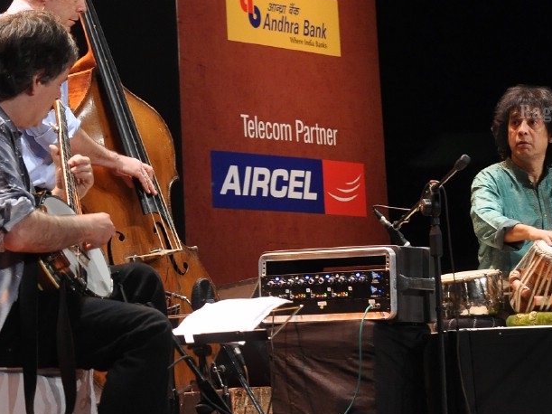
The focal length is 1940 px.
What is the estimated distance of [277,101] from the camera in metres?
11.8

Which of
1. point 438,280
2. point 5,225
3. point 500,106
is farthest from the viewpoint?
point 500,106

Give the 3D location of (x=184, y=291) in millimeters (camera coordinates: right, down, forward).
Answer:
(-368, 341, 7828)

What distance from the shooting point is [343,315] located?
7668 mm

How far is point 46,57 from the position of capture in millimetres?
5168

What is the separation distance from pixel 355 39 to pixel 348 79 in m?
0.31

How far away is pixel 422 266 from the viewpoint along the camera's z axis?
319 inches

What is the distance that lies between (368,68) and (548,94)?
10.1 feet

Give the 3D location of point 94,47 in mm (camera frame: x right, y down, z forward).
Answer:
(-738, -649, 7911)

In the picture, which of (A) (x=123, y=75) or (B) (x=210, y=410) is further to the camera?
(A) (x=123, y=75)

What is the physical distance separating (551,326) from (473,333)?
0.32 m

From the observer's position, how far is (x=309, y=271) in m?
7.90

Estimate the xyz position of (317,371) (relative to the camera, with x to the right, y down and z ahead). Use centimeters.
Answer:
(16, 65, 760)

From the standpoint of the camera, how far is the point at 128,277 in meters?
6.03

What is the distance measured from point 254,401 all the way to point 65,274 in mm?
1189

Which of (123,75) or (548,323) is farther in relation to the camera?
(123,75)

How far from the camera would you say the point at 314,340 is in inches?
301

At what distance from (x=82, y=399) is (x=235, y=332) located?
866 mm

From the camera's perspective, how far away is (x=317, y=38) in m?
12.3

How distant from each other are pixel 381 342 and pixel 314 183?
4425 millimetres

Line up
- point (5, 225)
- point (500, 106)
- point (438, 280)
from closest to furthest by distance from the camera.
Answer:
point (5, 225), point (438, 280), point (500, 106)

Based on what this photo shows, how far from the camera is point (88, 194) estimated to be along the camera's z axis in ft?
24.6

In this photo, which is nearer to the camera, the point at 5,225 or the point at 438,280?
the point at 5,225
